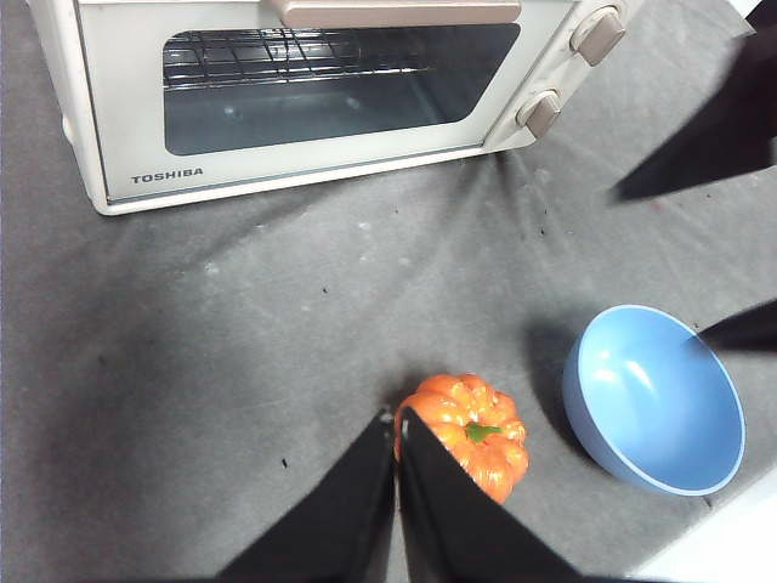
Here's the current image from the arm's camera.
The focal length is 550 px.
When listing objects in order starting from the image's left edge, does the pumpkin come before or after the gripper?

after

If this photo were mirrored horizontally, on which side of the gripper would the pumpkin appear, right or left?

left

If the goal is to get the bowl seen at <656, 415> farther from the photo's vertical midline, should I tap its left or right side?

left

